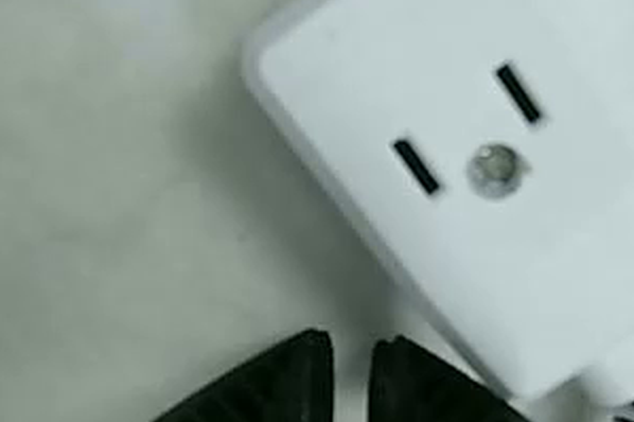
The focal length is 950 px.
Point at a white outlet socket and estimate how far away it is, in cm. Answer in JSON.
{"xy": [486, 172], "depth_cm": 11.0}
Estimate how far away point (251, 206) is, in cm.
12.6
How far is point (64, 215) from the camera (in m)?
0.127
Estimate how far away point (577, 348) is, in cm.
11.4
